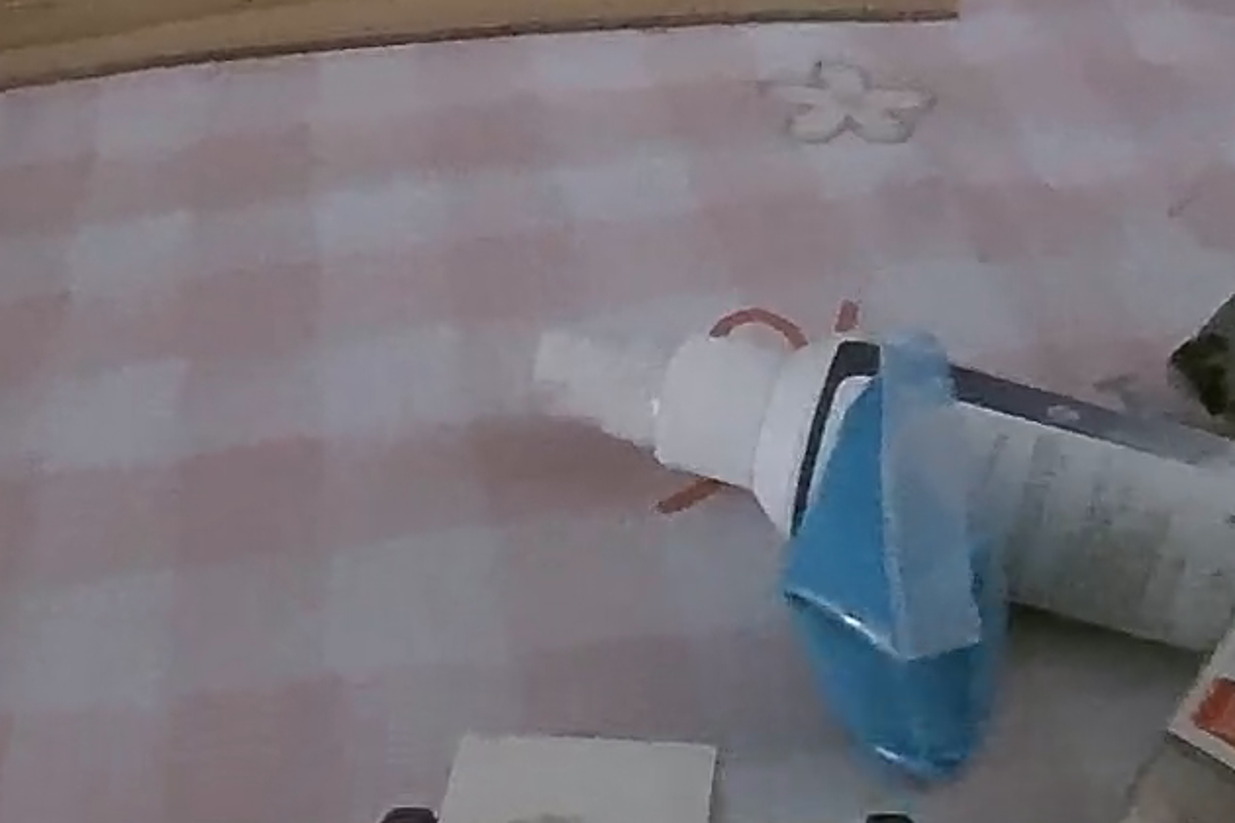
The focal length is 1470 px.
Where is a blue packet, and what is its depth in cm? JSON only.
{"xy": [887, 571], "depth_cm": 18.8}
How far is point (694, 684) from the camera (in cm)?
21.9
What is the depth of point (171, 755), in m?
0.209
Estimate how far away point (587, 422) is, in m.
0.257
